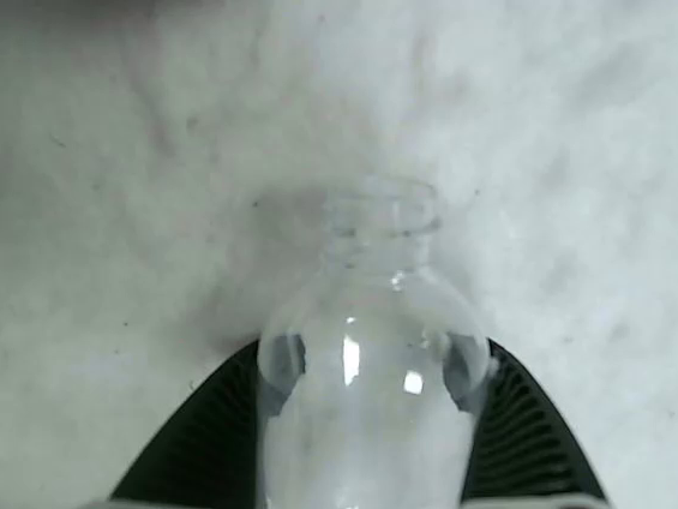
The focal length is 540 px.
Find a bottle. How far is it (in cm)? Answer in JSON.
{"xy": [373, 359], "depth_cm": 13.9}
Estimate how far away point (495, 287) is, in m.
0.137
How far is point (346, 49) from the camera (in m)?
0.120
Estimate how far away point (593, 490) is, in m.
0.096
